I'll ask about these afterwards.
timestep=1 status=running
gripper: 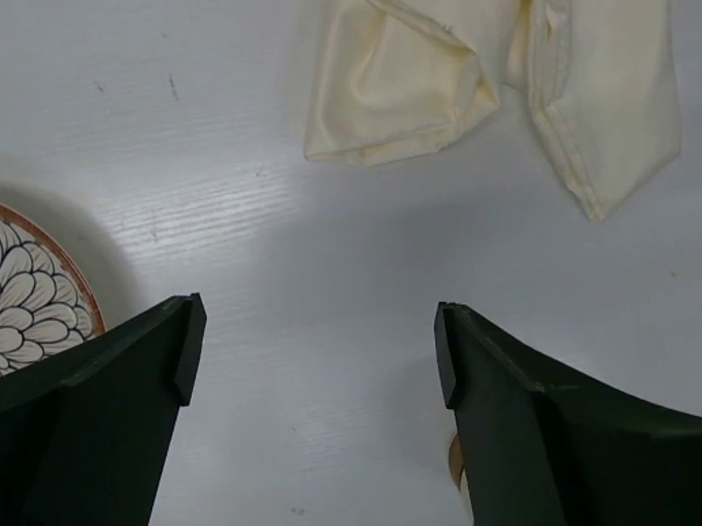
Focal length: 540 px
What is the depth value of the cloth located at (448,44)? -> About 0.320 metres.
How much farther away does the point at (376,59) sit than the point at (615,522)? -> About 0.261 metres.
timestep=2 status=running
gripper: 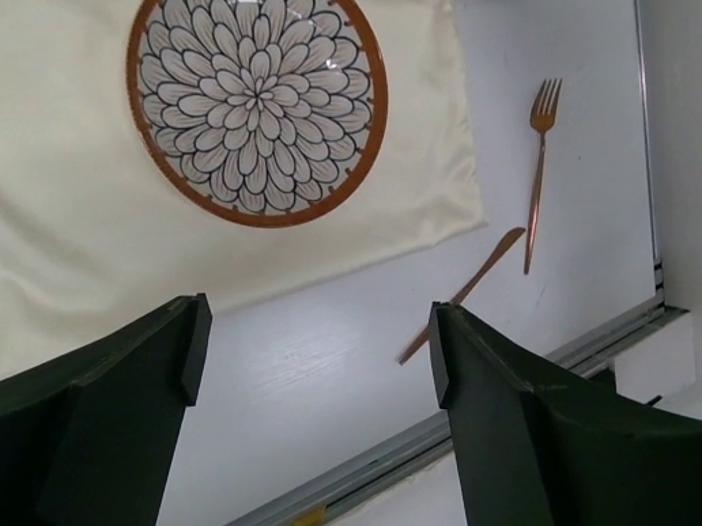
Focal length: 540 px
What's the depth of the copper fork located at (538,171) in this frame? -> About 0.593 metres.
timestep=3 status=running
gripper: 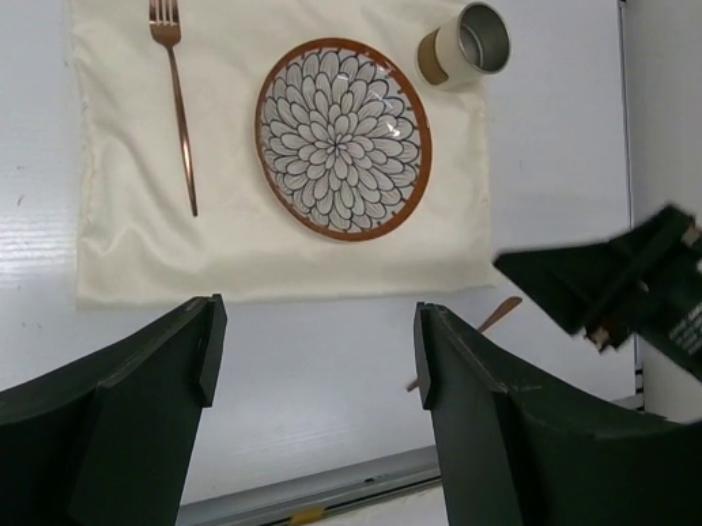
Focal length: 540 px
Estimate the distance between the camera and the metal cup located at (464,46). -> About 0.596 metres.
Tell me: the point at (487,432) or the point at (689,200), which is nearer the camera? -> The point at (487,432).
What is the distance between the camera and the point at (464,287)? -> About 0.645 metres.
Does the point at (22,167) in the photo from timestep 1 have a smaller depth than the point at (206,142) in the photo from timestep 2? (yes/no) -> Yes.
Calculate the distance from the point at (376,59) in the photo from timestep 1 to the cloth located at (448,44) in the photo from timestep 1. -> About 0.044 metres.
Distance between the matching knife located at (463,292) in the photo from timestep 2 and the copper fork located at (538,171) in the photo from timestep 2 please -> About 0.165 metres.
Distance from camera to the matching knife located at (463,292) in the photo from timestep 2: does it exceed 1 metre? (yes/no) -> No.
